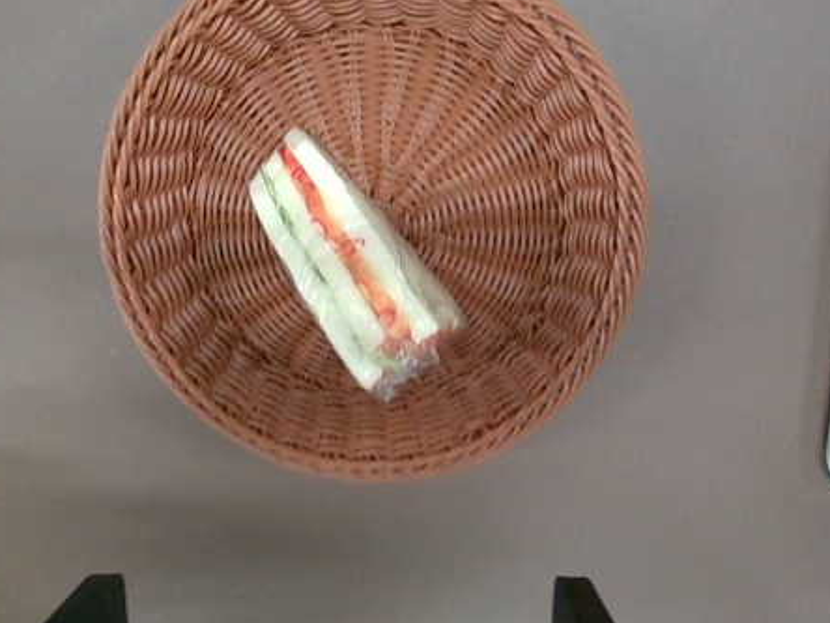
basket (x, y) - 544,118
